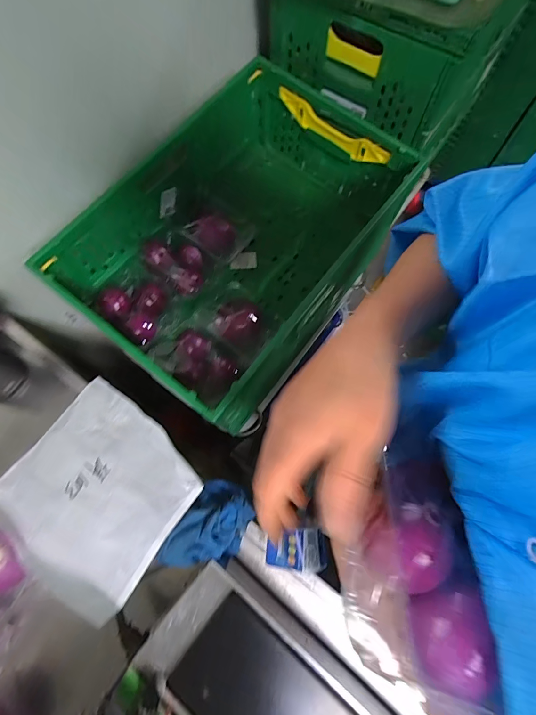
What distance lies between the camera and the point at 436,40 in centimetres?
56.9

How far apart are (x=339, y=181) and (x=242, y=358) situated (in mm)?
467

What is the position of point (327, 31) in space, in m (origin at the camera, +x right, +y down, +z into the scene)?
(0.113, -0.622, 0.650)

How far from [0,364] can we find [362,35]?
88.2cm

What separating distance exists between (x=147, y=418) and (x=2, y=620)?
354 mm

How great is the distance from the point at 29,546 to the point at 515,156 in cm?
186.3

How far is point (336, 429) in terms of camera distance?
211mm

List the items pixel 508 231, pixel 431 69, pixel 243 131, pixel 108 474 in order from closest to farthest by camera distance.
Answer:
pixel 508 231 → pixel 108 474 → pixel 431 69 → pixel 243 131

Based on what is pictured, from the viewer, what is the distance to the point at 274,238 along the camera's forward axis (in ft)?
2.516

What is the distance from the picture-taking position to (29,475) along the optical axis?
539 mm

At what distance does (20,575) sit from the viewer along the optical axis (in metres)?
0.494

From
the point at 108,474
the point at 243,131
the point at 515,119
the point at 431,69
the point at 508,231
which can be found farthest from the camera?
the point at 515,119

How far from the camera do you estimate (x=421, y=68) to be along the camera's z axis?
0.618 metres

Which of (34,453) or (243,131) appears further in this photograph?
(243,131)

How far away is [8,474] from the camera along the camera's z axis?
53.8 centimetres

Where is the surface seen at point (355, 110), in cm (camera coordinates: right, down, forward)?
(19.2, -54.2, 74.8)

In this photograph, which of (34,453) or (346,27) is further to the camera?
(346,27)

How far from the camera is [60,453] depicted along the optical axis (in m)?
0.557

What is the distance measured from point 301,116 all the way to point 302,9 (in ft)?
0.564

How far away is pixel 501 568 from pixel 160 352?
2.004ft

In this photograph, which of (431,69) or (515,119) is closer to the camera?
(431,69)

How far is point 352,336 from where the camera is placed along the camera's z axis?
0.237m

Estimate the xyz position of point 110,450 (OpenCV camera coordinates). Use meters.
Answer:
(-0.254, 0.149, 0.551)
